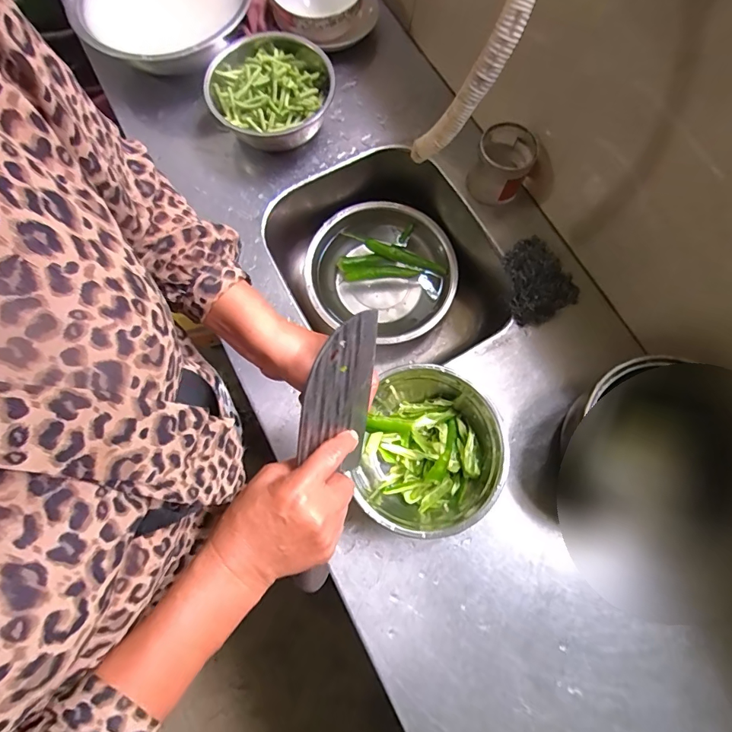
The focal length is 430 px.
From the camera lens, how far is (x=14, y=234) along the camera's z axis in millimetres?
178

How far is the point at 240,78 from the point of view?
2.055ft

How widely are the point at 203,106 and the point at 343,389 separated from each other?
609mm

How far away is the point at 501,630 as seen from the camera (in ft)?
1.751

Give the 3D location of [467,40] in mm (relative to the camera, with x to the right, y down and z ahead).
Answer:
(190, -610, 763)

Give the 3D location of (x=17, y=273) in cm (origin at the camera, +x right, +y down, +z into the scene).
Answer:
(-14.8, -4.0, 18.0)

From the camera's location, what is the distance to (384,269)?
768 millimetres

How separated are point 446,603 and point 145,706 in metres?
0.354

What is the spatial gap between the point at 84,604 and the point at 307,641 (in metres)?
1.181

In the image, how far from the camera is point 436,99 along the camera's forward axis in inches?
27.75

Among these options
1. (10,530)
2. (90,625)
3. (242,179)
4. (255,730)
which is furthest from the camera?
(255,730)

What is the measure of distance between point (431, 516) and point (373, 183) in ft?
1.820

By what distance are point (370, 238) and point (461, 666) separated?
65.1 cm

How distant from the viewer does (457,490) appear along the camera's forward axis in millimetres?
545

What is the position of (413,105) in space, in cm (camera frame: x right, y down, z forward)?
(8.4, -46.2, 72.8)

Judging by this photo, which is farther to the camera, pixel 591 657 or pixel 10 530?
pixel 591 657

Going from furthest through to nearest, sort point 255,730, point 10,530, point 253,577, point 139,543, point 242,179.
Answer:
point 255,730 → point 242,179 → point 253,577 → point 139,543 → point 10,530

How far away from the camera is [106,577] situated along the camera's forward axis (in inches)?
8.28

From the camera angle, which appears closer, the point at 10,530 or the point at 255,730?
the point at 10,530

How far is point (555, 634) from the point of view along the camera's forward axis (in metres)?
0.536

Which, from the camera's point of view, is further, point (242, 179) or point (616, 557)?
point (242, 179)

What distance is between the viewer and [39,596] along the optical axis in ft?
0.589

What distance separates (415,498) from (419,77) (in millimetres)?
704
